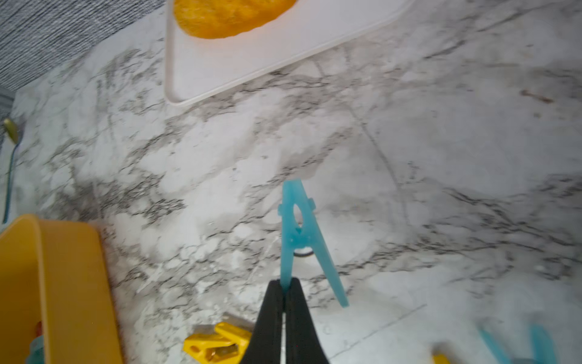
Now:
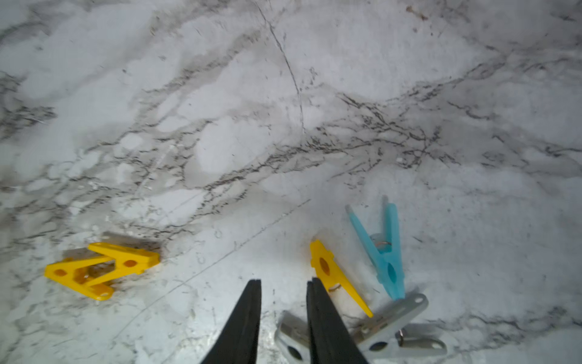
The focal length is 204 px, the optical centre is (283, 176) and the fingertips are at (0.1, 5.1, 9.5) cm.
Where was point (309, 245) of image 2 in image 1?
[430, 358]
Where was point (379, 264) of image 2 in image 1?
out of view
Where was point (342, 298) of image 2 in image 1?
out of view
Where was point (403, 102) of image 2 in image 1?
[533, 199]
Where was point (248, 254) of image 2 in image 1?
[360, 357]
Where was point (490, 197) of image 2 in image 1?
out of view
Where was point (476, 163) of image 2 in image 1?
out of view
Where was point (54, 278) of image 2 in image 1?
[190, 353]
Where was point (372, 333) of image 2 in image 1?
out of view
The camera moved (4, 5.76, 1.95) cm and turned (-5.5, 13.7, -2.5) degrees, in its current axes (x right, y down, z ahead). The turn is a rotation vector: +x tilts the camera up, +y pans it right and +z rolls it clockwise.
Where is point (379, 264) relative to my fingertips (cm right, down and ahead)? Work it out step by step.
Match in image 1: out of view, so can't triangulate
Depth by eye ≈ 13.2 cm
Right of the camera ≈ 6.3 cm
Down from the camera ≈ 5.3 cm
From the fingertips = (right, down, depth) - fingertips = (6.3, 5.3, 13.2) - (0.1, 5.1, 9.5) = (6.2, 0.2, 3.7) cm
If I closed now, would that point be between the fingertips? no
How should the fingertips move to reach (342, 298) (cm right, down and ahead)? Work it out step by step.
Match in image 1: out of view, so can't triangulate
Depth by eye ≈ 14.2 cm
Right of the camera ≈ 4.1 cm
Down from the camera ≈ 7.9 cm
From the fingertips = (right, down, depth) - fingertips = (4.1, 7.9, 14.2) - (0.1, 5.1, 9.5) = (4.0, 2.8, 4.7) cm
If I closed now, would that point be between the fingertips? no
